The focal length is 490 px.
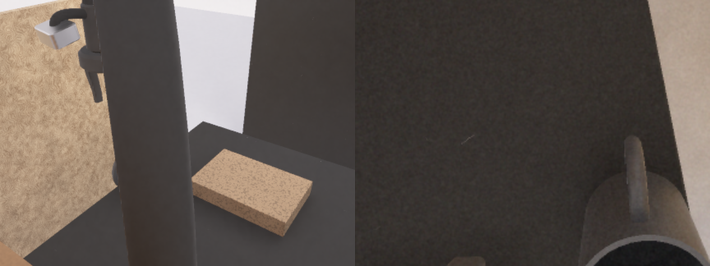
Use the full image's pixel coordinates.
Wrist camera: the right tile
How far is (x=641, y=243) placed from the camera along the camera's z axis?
1.122ft

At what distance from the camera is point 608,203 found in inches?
11.44

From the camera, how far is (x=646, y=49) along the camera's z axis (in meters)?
0.318

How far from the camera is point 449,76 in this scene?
1.122ft

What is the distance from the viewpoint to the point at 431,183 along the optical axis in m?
0.360

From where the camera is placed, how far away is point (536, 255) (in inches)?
14.18

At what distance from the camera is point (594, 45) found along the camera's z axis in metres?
0.322

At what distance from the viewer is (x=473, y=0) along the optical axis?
0.329 metres
